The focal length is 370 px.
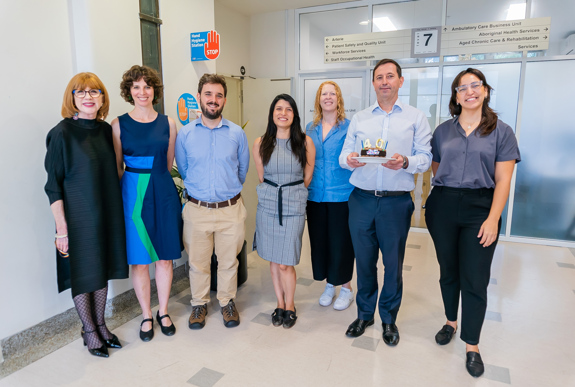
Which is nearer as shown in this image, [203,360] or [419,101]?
[203,360]

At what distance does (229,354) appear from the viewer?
2.23 metres

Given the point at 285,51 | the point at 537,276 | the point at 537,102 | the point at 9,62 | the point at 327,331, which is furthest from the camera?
the point at 285,51

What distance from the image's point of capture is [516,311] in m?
2.81

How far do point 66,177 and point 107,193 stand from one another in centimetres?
23

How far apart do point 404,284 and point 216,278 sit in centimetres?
167

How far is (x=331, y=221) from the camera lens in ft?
8.47

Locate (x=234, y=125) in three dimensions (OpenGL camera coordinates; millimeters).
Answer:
(-365, 466, -2527)

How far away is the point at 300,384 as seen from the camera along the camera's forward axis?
195 centimetres

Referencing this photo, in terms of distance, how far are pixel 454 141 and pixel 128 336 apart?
2.36 meters

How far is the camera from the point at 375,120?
2.23 m

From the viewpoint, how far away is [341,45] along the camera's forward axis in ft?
16.6

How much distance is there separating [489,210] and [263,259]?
1868 mm

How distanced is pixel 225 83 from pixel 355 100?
329cm

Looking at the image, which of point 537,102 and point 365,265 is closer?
point 365,265

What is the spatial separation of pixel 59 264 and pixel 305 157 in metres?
1.60

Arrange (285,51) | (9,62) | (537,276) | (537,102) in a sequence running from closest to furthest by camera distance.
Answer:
(9,62), (537,276), (537,102), (285,51)

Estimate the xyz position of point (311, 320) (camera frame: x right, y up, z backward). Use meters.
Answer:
(0.17, -0.92, -2.66)

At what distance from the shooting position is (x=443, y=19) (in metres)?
4.69

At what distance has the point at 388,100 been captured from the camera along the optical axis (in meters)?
2.18

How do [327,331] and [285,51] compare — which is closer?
[327,331]

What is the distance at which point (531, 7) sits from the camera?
171 inches

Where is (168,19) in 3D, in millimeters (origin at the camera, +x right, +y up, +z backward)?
(-1001, 1456, -3086)
